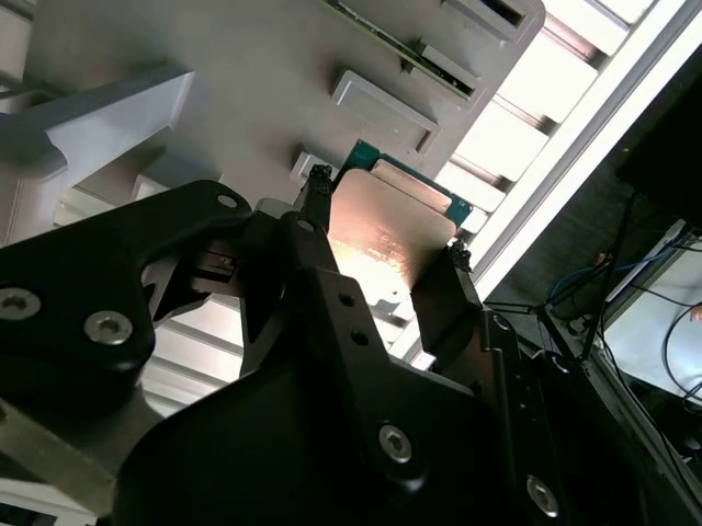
Q: From the camera, how far is the surface at column 371, row 389 in inches? Round it. Return JSON.
A: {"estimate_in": 3}
Q: What is the distance between the camera and the surface at column 42, row 64 in inches? Round it. Return JSON.
A: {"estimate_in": 9}
Q: Which is at a greater distance from the camera, the surface at column 586, row 293 or the surface at column 586, row 398? Return JSON.
A: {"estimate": "surface at column 586, row 293"}
Q: Depth comparison between the surface at column 670, row 373 and the surface at column 320, row 310: which is farther? Return JSON.
A: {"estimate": "surface at column 670, row 373"}
